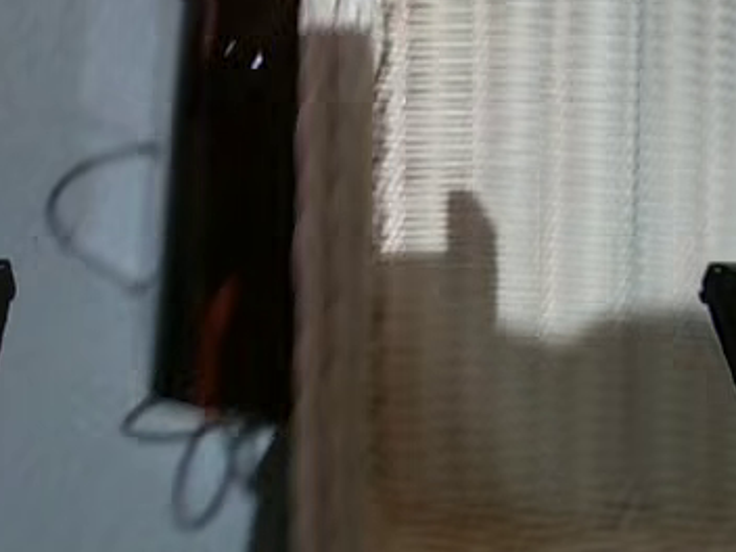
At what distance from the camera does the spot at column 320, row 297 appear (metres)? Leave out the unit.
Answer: 0.192
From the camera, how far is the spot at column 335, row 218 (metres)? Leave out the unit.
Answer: 0.191
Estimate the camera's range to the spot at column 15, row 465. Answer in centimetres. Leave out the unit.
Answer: 56.1
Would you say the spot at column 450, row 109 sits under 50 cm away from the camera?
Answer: yes
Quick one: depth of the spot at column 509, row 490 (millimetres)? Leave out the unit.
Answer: 254
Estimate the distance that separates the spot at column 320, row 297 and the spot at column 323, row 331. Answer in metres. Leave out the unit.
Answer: 0.008
